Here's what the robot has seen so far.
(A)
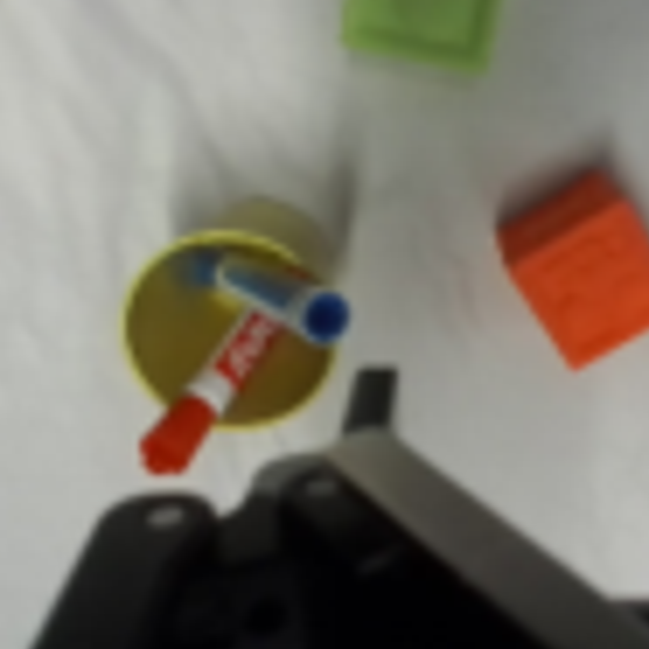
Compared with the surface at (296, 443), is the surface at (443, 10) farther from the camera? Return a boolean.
false
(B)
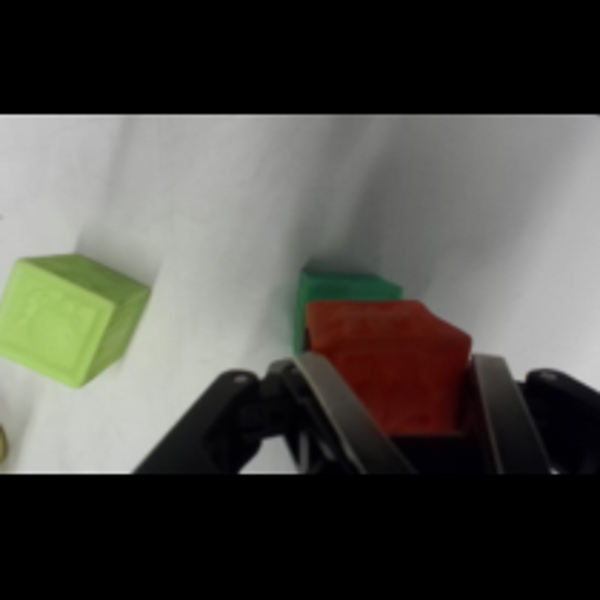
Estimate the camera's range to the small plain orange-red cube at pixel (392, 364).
12.0 cm
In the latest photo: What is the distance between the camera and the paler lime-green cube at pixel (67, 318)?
18.5 cm
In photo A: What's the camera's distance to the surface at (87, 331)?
41.7 cm
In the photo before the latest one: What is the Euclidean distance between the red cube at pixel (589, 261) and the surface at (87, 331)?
23.4 cm
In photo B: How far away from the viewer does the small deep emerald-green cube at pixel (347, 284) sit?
20.2 cm
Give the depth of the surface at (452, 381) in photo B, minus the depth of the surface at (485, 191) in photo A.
-25.1 cm
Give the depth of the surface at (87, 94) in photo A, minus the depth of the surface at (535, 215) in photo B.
14.1 cm
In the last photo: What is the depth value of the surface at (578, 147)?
22.6 cm
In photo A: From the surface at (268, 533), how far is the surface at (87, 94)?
30.7 cm
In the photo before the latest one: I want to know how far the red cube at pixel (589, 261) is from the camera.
33.0 cm
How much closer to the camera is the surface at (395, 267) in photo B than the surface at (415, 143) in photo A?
13.2 cm
